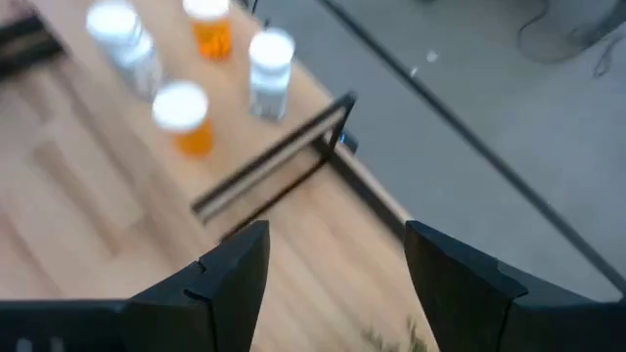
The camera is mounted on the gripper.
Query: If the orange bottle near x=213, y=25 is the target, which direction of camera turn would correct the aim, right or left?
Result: left
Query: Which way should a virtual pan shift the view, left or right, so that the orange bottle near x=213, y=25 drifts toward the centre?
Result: left
